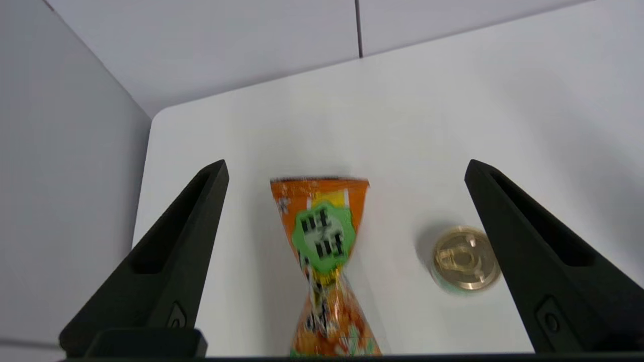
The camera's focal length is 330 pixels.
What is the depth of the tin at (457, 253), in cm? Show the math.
Actual size ≈ 6.2 cm
Opposite edges: (448, 230), (473, 291)
Apparent size = √((473 − 448)² + (291 − 230)²) = 66 px
Distance = focal length × actual size ÷ apparent size = 330 × 6.2 ÷ 66 = 31.0 cm
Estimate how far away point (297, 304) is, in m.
0.351
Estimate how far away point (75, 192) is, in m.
0.361
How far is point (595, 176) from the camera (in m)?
0.376
